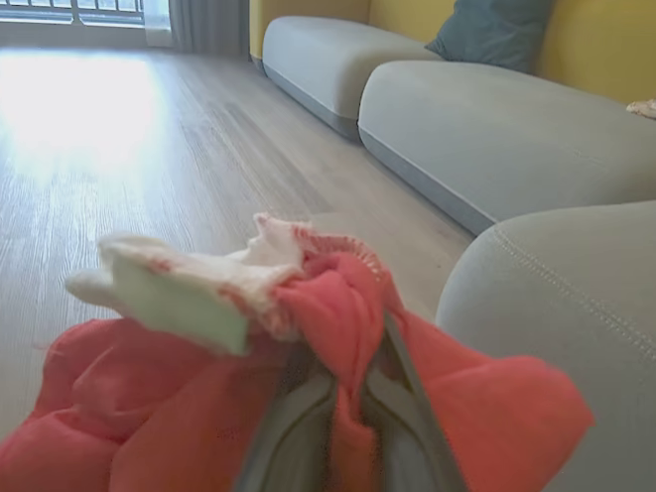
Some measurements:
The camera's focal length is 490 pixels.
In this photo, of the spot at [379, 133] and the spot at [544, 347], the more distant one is the spot at [379, 133].
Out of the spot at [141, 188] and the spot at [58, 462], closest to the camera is the spot at [58, 462].
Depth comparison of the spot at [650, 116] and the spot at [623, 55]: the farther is the spot at [623, 55].
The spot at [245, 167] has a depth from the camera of 1.60 m.
